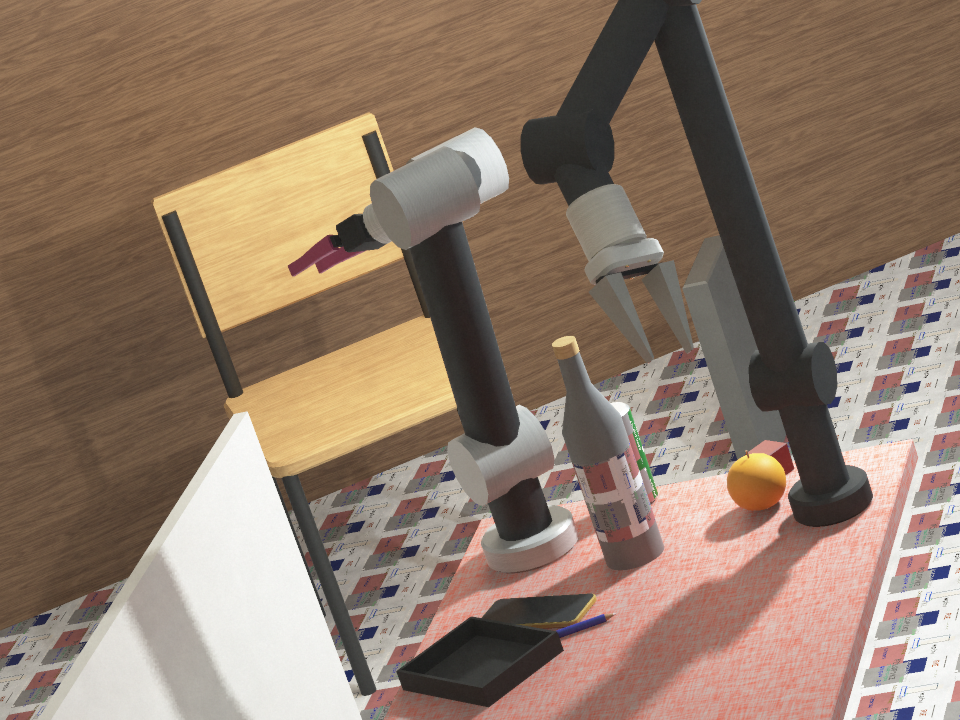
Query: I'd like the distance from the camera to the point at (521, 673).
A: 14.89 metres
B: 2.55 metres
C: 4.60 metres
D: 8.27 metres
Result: C
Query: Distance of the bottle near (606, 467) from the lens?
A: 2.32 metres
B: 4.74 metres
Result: B
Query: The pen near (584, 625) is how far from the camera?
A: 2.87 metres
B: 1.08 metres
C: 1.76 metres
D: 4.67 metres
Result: D
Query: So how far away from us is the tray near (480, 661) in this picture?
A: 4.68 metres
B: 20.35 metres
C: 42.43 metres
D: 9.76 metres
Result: A
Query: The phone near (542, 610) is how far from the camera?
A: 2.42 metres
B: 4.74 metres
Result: B
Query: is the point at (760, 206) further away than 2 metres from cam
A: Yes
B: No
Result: A
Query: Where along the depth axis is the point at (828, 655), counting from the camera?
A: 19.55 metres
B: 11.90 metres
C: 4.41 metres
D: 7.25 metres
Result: C
